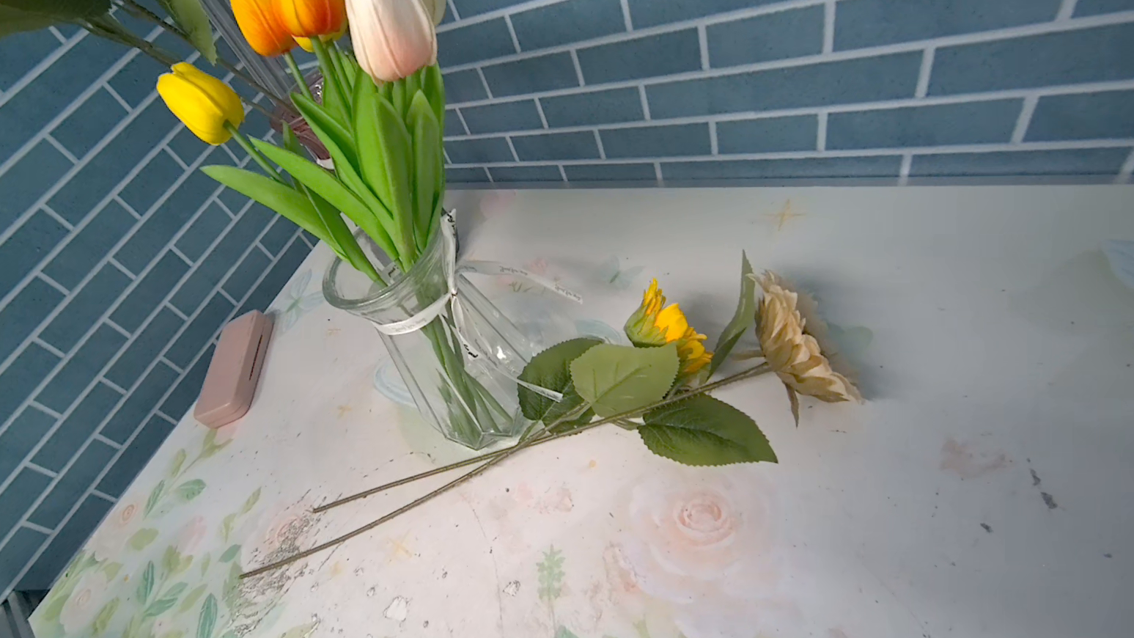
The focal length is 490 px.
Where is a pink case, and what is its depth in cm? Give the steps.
Position in the image: (240, 352)
Endpoints: (215, 427), (256, 310)
Span in pixels = sqrt((256 - 215)**2 + (427 - 310)**2) = 124 px
Actual span ~ 16.0 cm
Distance = focal length * actual span / span in pixels = 490 * 16.0 / 124 = 63.2 cm
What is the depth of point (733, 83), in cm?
43.1
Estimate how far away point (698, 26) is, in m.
0.409
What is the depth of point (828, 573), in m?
0.292
